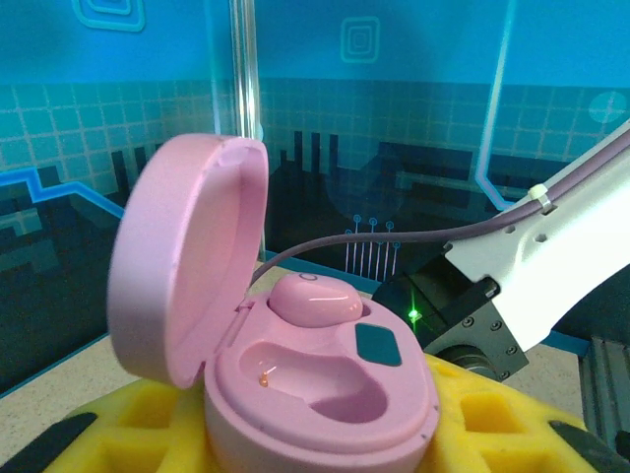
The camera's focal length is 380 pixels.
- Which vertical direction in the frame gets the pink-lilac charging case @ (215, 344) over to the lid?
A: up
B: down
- A
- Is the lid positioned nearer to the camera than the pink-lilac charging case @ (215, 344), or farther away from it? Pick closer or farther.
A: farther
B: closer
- B
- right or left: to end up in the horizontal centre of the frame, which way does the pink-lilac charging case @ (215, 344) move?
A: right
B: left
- A
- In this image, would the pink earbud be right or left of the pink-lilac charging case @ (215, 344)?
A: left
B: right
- B
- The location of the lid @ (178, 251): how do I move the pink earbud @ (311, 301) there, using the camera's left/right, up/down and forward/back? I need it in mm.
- 15 mm left, 12 mm up, 37 mm back
